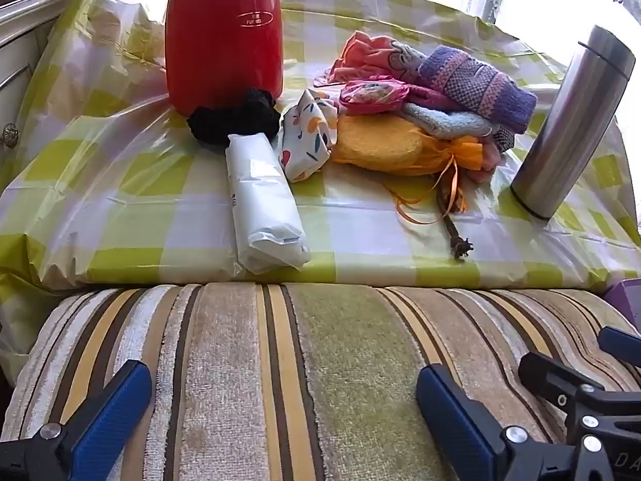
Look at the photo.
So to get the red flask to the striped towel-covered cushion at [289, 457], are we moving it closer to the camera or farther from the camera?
closer
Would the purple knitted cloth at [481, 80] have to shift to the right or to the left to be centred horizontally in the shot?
left
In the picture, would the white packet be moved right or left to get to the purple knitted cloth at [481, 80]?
right
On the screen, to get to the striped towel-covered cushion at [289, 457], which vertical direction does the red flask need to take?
down
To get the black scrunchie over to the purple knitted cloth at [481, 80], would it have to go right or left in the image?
right
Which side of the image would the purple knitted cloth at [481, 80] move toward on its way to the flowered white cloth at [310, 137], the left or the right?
left
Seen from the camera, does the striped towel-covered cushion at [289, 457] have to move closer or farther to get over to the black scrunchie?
farther
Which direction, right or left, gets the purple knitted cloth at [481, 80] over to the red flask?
left
